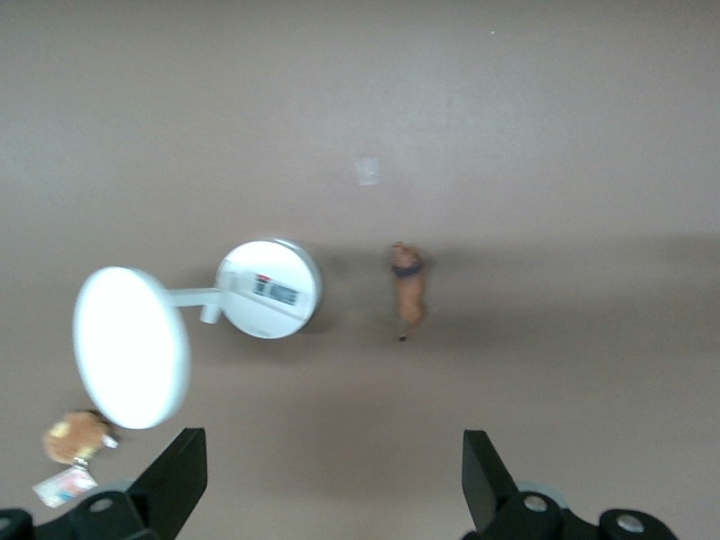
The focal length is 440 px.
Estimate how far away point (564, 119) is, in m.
0.46
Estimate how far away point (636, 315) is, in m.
0.49
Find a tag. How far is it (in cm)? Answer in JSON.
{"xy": [69, 484], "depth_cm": 63.4}
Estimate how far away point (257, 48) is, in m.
0.48
